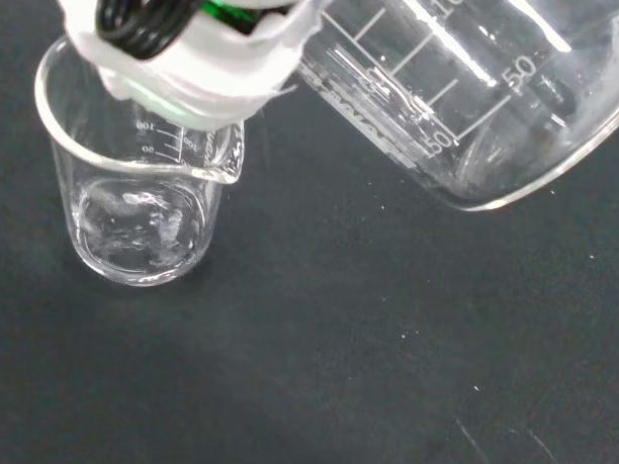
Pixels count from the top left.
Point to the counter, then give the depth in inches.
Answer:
<294, 333>, 11.2 inches
